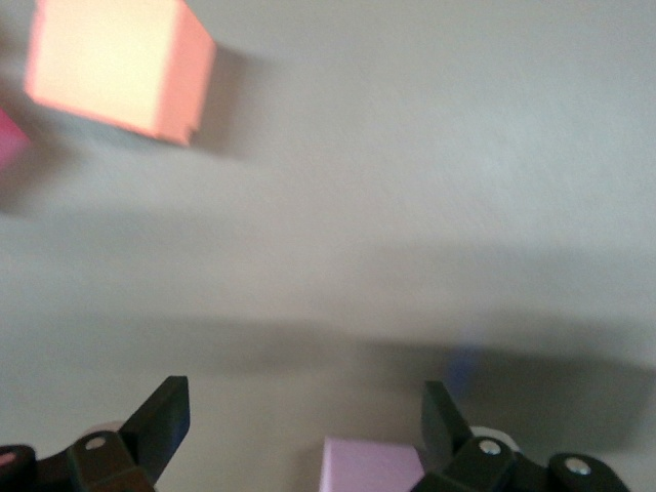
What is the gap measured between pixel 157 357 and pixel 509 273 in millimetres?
239

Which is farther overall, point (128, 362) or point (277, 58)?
point (128, 362)

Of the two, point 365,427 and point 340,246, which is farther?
point 365,427

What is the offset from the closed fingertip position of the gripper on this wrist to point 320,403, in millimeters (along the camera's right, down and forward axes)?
(3, 42, 106)

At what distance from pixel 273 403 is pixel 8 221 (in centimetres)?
20.3

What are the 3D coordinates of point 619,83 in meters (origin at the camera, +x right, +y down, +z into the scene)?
(0.178, -0.103, 0.243)

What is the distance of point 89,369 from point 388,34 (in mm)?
285

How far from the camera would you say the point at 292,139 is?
242mm

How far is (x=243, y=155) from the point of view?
0.796 feet

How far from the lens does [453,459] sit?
10.1 centimetres

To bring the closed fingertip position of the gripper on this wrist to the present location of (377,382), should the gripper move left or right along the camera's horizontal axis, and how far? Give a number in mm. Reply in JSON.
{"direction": "right", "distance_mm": 42}

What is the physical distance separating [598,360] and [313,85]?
264mm

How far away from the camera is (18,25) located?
22.7 cm

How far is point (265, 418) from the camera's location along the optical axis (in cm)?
27.0

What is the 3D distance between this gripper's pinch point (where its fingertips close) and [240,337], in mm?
108

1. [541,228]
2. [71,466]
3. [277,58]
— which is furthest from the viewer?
[541,228]

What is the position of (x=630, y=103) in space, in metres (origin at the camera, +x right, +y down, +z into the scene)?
(0.186, -0.092, 0.245)

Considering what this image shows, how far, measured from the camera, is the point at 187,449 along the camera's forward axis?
27.2 centimetres

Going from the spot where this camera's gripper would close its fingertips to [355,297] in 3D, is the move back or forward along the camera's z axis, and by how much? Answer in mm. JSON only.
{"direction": "forward", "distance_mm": 95}

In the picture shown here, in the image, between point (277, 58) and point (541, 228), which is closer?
point (277, 58)

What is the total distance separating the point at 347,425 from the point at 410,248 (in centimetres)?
13.0

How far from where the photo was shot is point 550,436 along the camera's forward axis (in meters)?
0.279

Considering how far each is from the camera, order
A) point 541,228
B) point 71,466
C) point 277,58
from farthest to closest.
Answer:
point 541,228
point 277,58
point 71,466

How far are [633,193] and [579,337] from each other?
10.1cm

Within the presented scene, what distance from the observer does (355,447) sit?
0.268 m

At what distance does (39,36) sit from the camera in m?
0.175

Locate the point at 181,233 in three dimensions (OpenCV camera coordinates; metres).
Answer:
(-0.094, -0.011, 0.248)
